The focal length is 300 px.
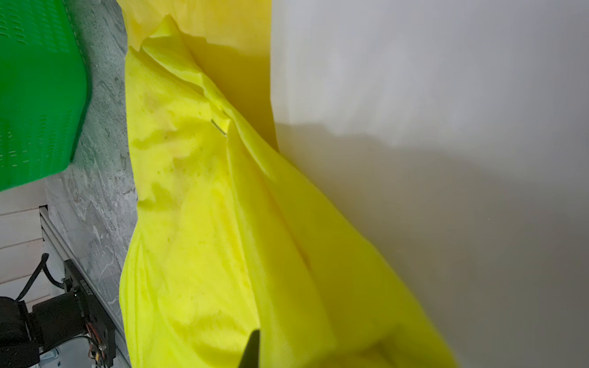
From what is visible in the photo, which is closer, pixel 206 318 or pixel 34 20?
pixel 206 318

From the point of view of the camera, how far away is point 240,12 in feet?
0.385

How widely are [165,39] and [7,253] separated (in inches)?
30.55

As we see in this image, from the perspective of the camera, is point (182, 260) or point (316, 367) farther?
point (182, 260)

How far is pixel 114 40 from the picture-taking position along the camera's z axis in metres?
0.264

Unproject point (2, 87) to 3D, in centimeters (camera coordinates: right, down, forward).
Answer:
(-28.3, -8.7, 27.6)

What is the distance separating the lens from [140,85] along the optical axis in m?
0.150

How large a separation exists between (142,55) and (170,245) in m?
0.093

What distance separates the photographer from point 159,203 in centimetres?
16.4

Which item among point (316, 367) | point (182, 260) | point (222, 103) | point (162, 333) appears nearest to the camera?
point (316, 367)

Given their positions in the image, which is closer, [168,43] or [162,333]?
[168,43]

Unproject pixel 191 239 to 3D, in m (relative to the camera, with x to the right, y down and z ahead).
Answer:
(-0.051, 0.026, 0.147)

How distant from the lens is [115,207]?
1.090ft

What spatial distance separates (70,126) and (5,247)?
480 mm

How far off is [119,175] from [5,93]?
12.7 centimetres

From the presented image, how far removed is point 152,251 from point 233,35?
0.125 m

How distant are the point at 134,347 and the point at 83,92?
0.262 metres

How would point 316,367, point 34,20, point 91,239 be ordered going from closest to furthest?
point 316,367, point 34,20, point 91,239

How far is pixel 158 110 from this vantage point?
14.5cm

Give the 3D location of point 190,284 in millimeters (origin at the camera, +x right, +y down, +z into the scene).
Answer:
(-54, 48, 153)

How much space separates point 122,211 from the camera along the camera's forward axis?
321 mm

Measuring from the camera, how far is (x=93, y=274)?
0.430 m

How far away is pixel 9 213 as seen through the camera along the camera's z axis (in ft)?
2.007
